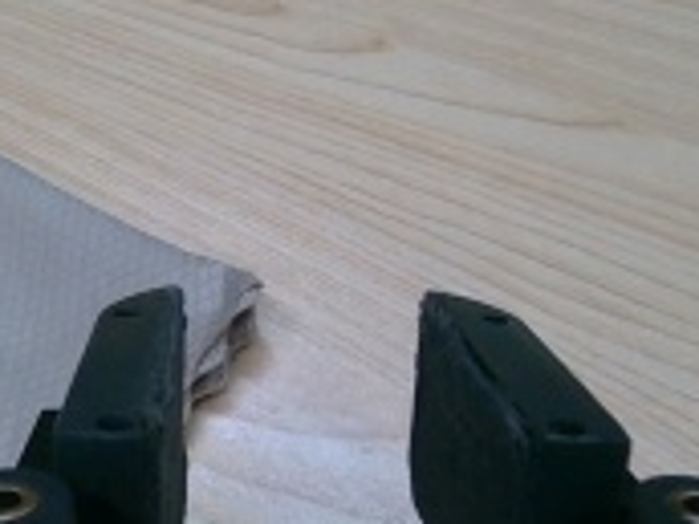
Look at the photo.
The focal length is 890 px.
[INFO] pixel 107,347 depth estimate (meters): 0.088
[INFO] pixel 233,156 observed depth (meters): 0.221
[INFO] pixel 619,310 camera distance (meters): 0.193
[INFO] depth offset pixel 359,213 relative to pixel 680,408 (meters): 0.031
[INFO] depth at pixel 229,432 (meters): 0.170
